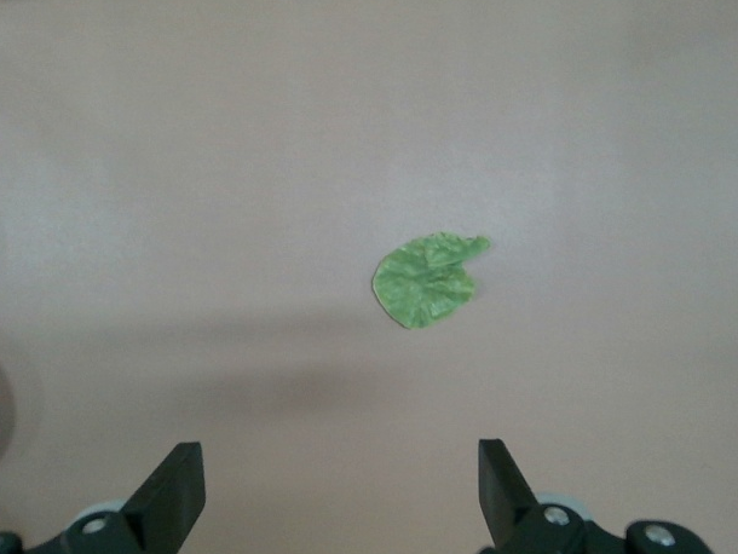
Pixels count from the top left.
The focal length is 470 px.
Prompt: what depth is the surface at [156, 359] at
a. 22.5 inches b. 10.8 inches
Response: a

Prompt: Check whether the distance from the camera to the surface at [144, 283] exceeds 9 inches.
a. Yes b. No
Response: a

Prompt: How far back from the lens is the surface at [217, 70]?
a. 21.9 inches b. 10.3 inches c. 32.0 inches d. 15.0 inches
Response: a

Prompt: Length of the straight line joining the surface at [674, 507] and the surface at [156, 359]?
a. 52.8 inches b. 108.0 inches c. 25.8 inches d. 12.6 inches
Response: c

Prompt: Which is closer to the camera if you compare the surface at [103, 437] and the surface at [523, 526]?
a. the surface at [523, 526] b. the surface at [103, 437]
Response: a

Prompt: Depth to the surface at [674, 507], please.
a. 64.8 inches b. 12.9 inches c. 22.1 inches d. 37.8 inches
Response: c

